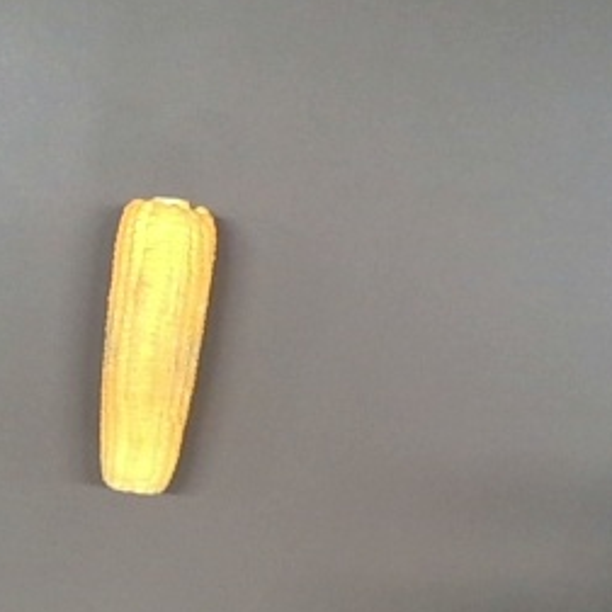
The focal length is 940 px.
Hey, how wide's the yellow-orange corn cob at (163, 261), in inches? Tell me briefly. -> The width across the yellow-orange corn cob at (163, 261) works out to 1.8 inches.
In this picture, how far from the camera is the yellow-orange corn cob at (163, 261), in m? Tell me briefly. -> From the lens, the yellow-orange corn cob at (163, 261) is about 0.467 metres away.
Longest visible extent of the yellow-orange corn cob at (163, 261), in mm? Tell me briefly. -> The overall length of the yellow-orange corn cob at (163, 261) works out to 151 millimetres.
